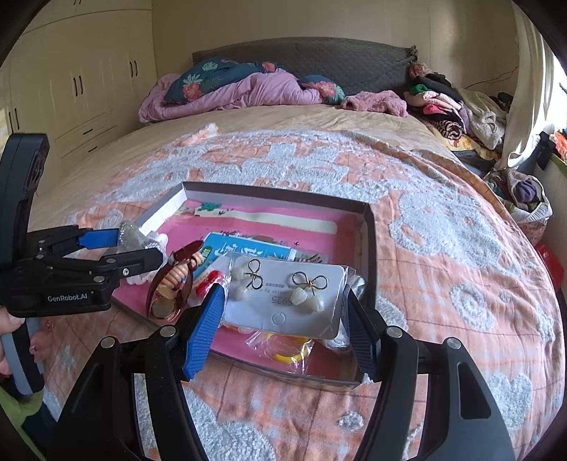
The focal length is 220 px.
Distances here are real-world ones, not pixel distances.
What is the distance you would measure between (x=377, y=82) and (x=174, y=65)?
225.4cm

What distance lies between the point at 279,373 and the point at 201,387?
7.9 cm

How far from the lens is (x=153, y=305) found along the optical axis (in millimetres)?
189

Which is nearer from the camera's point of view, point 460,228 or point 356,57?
point 460,228

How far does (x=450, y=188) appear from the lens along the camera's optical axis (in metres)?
0.390

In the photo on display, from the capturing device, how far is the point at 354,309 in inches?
3.69

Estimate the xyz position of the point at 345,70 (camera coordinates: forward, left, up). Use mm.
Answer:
(1429, -527, 1347)

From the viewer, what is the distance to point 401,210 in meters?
0.323

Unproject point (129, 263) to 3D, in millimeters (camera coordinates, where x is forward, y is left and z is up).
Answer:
(125, 109, -23)

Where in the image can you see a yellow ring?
(287,350)

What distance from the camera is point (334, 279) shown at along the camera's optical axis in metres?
0.110

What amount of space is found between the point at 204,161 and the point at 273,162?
173 millimetres

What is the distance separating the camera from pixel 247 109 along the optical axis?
118.8 centimetres

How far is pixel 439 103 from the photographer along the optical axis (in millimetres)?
979

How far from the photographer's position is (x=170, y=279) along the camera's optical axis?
0.164 m

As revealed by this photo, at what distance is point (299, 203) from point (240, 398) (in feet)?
0.821

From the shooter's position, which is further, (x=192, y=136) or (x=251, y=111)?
(x=251, y=111)

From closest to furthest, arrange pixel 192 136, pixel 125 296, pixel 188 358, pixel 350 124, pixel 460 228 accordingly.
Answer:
pixel 188 358 < pixel 125 296 < pixel 460 228 < pixel 192 136 < pixel 350 124
